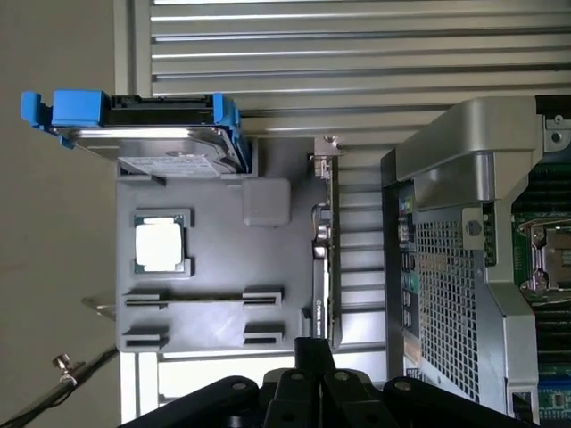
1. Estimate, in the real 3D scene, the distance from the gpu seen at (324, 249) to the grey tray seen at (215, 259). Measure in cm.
12.4
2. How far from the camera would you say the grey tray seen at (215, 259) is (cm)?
34.2
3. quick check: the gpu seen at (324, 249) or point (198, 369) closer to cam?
gpu seen at (324, 249)
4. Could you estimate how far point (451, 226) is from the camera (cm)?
23.8
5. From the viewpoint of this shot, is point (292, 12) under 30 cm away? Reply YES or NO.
NO.
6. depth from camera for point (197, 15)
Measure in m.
0.359
